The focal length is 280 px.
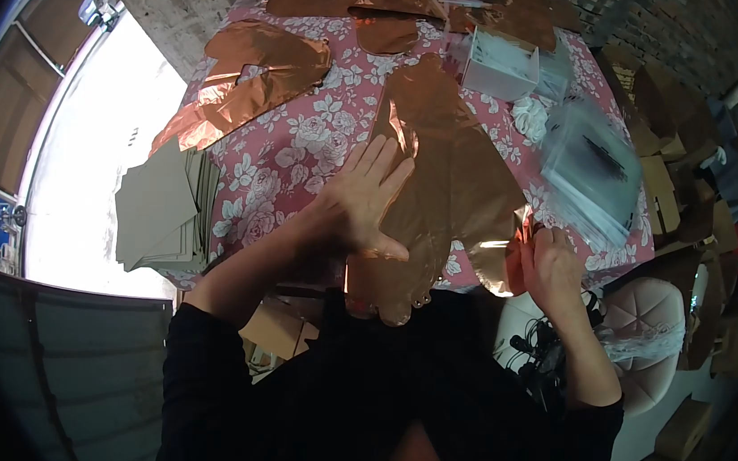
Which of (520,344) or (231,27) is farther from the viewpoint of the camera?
(520,344)

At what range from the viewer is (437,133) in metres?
0.390

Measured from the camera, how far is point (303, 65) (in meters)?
0.433

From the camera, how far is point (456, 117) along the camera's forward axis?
0.394 m

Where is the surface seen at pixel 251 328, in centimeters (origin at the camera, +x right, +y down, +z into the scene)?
(-39.5, 33.6, 82.7)

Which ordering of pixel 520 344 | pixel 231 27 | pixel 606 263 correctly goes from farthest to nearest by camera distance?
pixel 520 344 > pixel 231 27 > pixel 606 263

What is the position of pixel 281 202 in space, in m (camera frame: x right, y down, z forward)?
(-0.129, -0.039, 0.389)

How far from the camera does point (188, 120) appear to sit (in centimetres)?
43.2

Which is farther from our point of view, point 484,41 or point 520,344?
point 520,344

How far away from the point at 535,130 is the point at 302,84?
0.408 m

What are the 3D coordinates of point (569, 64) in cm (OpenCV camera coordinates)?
(44.3, -35.7, 40.1)

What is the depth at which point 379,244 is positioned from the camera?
347mm

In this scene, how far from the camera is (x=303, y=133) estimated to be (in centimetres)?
41.0

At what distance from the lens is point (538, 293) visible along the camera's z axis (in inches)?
11.12

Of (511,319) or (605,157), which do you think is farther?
(511,319)

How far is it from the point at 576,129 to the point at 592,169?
82mm

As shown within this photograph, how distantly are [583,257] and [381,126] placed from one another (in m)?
0.385

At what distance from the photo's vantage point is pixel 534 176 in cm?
36.3

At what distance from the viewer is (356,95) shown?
0.416m

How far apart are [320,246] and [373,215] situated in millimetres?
78

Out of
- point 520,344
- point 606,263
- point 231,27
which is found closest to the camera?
point 606,263

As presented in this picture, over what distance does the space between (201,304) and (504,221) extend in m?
0.411

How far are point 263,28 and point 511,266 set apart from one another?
0.702 m
